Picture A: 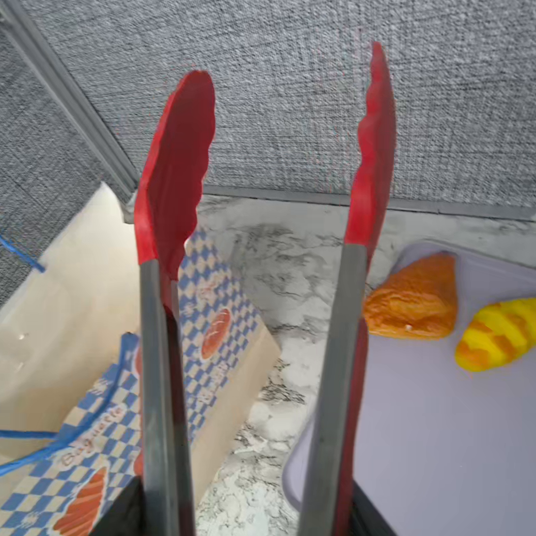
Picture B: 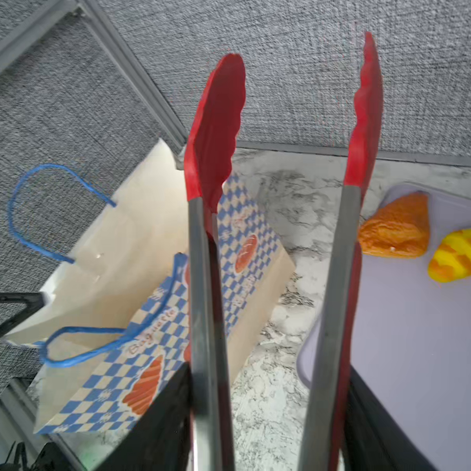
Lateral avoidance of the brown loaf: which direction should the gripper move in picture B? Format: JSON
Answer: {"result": "left"}
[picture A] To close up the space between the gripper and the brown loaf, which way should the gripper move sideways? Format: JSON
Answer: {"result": "right"}
